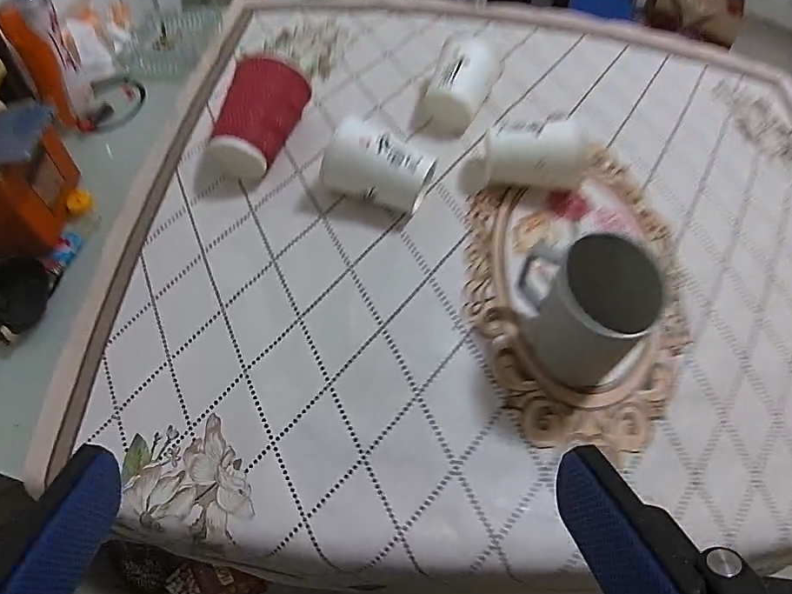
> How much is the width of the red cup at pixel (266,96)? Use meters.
It's about 0.072 m across.
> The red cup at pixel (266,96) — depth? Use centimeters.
48.8 cm, roughly.
